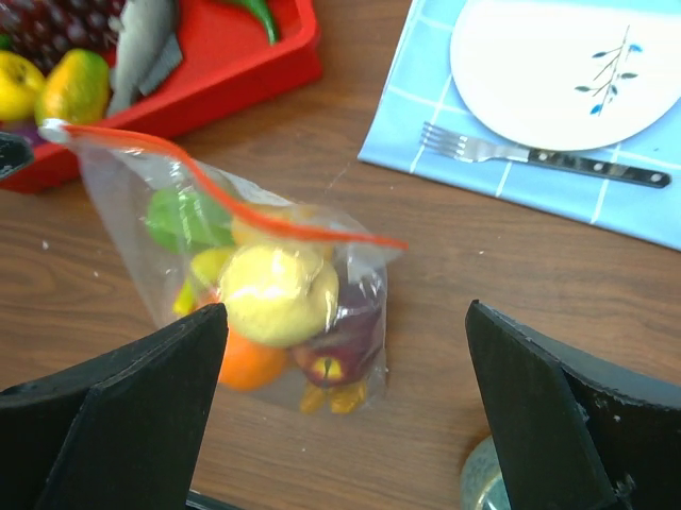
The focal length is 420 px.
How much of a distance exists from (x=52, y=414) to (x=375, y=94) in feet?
1.397

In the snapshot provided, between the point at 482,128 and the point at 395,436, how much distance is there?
0.299 meters

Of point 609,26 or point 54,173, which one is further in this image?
point 54,173

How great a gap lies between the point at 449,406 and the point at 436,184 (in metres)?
0.206

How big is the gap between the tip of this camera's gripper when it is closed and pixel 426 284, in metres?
0.254

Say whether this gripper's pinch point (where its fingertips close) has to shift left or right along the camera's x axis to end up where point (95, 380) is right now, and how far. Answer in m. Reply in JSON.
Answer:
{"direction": "left", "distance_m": 0.046}

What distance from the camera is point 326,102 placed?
44.4cm

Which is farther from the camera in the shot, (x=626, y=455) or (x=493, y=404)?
(x=493, y=404)

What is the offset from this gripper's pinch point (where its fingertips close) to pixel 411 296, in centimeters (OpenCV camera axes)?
(6.0, 1.5, 24.4)

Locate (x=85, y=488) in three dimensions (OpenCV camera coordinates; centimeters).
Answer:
(-4.5, 3.9, 7.1)

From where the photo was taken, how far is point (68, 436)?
0.065 metres

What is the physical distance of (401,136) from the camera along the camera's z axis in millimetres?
413

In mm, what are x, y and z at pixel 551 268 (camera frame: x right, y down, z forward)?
(179, 6, 368)

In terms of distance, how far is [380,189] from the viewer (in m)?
0.416

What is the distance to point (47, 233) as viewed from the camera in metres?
0.509

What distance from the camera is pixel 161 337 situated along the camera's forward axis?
0.347ft

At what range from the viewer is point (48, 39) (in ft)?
1.580

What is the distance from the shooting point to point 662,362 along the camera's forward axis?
1.110ft

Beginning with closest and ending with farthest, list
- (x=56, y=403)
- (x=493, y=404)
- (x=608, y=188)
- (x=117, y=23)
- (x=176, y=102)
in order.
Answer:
(x=56, y=403), (x=493, y=404), (x=608, y=188), (x=176, y=102), (x=117, y=23)

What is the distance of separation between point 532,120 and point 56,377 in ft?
1.327

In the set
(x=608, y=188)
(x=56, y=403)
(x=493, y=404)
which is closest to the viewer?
(x=56, y=403)

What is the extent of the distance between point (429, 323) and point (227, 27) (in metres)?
0.407

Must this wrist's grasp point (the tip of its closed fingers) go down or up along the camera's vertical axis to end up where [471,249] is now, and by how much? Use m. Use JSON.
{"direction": "up", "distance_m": 0.029}

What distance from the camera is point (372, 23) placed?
44.4 cm

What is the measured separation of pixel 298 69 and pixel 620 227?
33.3cm

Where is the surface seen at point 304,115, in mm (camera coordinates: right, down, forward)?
(-47, -157, 448)

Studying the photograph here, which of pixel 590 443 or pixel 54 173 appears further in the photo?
pixel 54 173
